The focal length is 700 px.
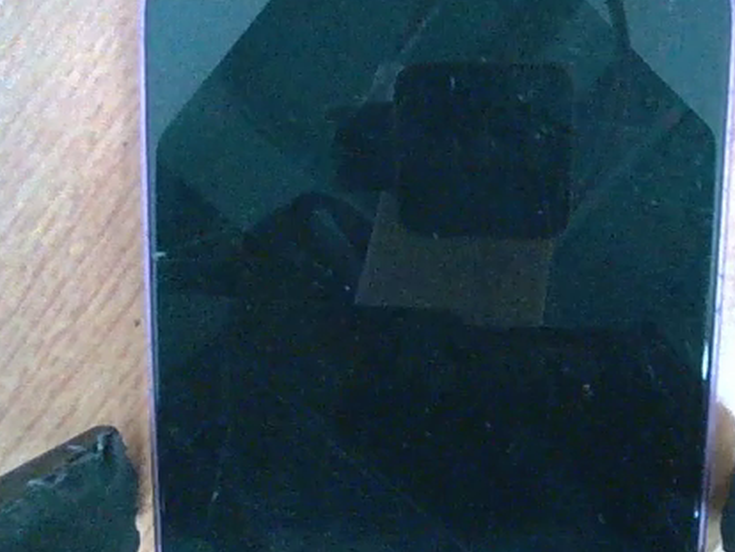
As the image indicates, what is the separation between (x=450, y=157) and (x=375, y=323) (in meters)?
0.02

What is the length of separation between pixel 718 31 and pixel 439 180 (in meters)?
0.04

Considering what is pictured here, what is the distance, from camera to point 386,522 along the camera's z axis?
96 millimetres

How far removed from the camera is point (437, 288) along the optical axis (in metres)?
0.09

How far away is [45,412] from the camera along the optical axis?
0.10m

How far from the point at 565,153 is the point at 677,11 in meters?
0.02

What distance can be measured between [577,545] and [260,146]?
0.223ft

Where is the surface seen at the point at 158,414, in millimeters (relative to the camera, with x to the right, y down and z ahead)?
(-28, 18, 96)

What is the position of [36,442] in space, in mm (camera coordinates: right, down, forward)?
(-47, 24, 104)

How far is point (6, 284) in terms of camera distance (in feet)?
0.33

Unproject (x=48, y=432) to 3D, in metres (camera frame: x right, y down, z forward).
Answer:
(-0.045, 0.022, 0.104)

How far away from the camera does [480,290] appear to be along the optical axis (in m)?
0.09

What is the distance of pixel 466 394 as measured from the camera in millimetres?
92

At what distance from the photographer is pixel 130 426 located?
10.2 centimetres

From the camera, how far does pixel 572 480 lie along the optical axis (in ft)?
0.30

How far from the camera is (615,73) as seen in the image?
8.4cm

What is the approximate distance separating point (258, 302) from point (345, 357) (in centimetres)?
1.3

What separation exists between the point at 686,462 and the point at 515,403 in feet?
0.08
